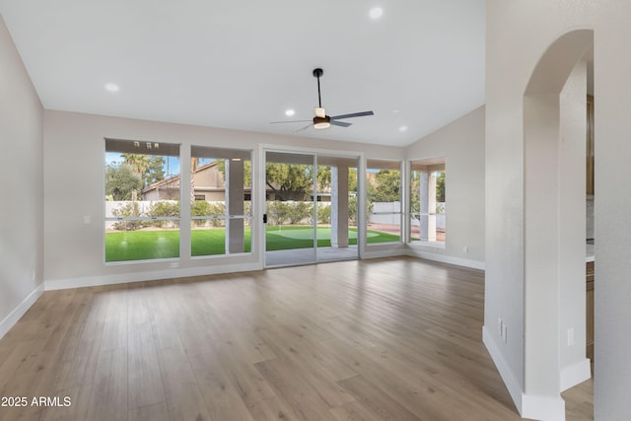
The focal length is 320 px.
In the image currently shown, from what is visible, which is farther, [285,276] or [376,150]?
[376,150]

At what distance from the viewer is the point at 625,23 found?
3.54 feet

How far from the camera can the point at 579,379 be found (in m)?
2.39

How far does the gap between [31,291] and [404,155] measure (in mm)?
7804

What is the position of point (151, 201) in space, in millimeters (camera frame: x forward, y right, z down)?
(5805, -2992, -162)

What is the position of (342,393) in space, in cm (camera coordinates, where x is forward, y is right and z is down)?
(223, 19, 129)

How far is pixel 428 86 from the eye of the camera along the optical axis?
17.7ft

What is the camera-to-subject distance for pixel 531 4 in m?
1.90

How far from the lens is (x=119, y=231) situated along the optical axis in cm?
555

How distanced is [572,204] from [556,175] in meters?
0.46

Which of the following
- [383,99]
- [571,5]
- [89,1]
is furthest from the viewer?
[383,99]

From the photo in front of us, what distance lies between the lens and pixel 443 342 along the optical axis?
10.1 ft

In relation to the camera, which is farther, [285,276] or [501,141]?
[285,276]

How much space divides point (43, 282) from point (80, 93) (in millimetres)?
2933

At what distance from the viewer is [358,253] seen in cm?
781

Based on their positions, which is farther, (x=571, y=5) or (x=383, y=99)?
(x=383, y=99)

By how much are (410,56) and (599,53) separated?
3.71 m

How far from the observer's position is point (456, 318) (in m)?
3.72

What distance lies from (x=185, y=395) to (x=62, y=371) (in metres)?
1.17

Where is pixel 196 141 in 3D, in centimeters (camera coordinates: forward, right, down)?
(607, -227, -132)

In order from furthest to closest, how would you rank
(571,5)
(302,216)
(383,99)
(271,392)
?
1. (302,216)
2. (383,99)
3. (271,392)
4. (571,5)

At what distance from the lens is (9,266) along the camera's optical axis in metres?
3.48

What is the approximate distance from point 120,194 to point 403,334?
5123 millimetres
